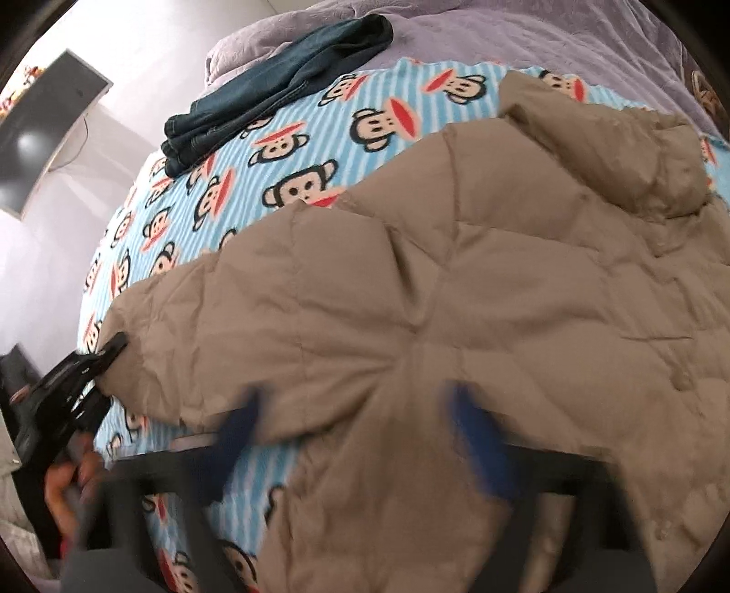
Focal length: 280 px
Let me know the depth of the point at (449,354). 13.3 centimetres.
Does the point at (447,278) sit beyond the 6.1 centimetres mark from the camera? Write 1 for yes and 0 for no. 1
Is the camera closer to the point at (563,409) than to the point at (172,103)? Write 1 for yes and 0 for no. 1
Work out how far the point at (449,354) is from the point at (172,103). 200.2 centimetres.
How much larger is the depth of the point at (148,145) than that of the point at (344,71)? 74.9 centimetres.
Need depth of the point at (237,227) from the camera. 25.5 centimetres.
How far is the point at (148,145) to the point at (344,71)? 150.0 centimetres.
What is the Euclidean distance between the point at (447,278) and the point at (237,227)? 21.2 centimetres.
